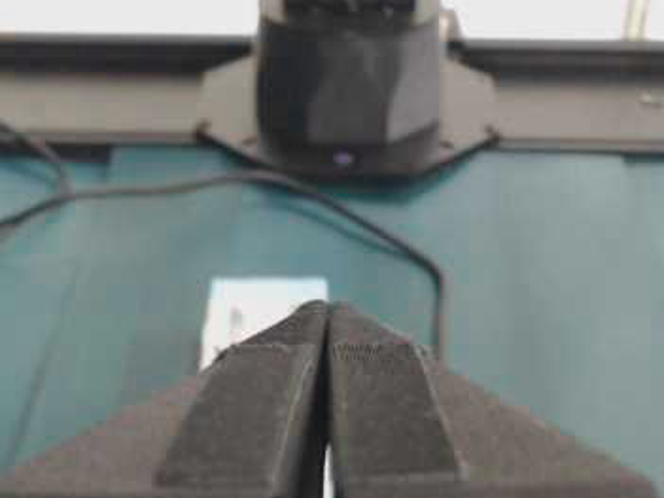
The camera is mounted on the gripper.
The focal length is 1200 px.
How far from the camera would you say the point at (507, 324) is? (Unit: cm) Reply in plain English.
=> That's 64.5cm.
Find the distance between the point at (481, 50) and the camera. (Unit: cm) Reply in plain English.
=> Somewhere near 95.2cm.
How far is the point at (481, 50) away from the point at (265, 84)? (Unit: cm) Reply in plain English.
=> About 22.4cm.
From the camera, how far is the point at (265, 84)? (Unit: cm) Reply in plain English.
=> Approximately 80.4cm.
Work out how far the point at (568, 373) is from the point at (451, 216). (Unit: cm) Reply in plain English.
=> I'd say 16.0cm.
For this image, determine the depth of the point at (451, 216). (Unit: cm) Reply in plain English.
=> 73.9cm.
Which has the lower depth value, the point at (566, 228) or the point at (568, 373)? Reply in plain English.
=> That would be the point at (568, 373).
